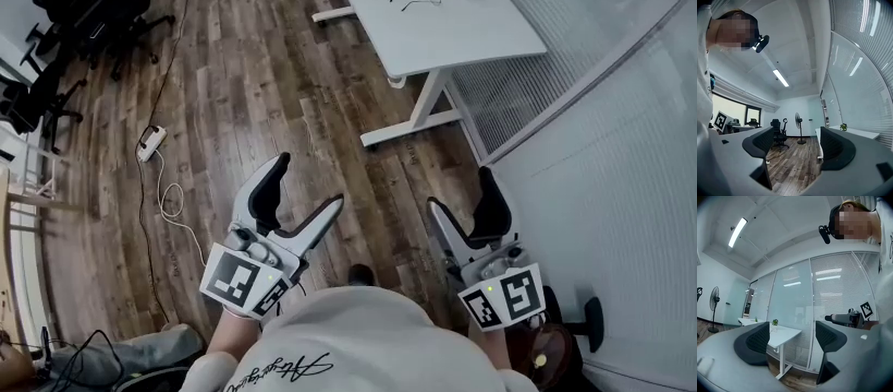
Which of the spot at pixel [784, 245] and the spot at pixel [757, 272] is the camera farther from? The spot at pixel [757, 272].
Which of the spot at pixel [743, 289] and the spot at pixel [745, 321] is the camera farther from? The spot at pixel [743, 289].
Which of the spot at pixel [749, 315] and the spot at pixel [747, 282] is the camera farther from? The spot at pixel [747, 282].
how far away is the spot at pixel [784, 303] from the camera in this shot Approx. 1.22m.
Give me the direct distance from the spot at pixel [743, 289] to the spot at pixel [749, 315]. Approx. 1.46m.
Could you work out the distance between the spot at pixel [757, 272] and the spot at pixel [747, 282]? Approx. 0.81m.
